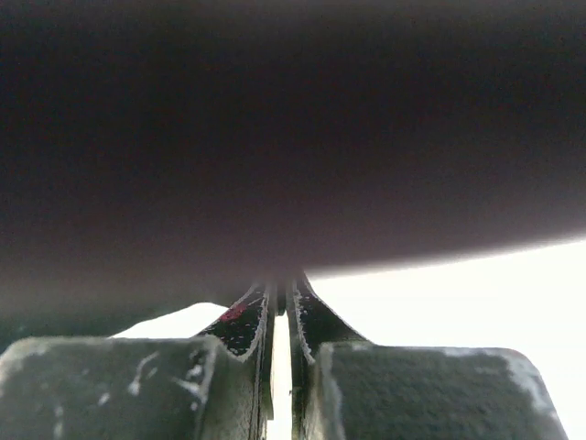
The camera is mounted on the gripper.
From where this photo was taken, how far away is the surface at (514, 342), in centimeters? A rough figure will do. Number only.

27

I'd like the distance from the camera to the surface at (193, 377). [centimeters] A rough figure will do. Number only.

3

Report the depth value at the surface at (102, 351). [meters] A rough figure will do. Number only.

0.03

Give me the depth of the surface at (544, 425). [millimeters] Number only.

30

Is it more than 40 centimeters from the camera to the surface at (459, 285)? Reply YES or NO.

NO.

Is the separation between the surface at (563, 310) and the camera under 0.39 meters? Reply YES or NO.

YES.

